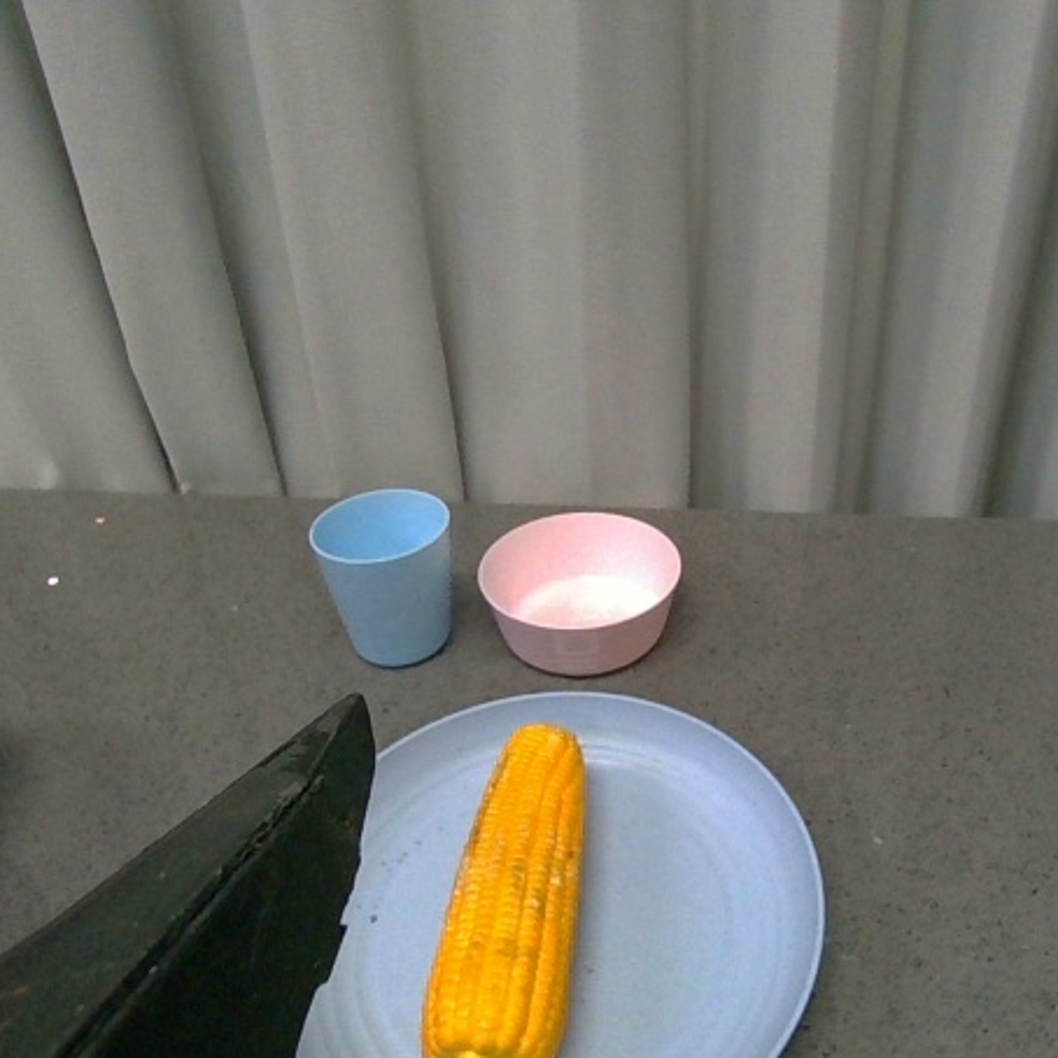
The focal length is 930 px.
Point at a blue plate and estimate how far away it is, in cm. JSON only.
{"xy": [702, 900], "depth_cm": 39.3}
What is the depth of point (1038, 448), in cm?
68.6
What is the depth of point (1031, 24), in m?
0.523
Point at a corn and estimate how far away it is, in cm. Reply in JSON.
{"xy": [502, 970], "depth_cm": 31.8}
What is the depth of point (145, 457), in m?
0.712
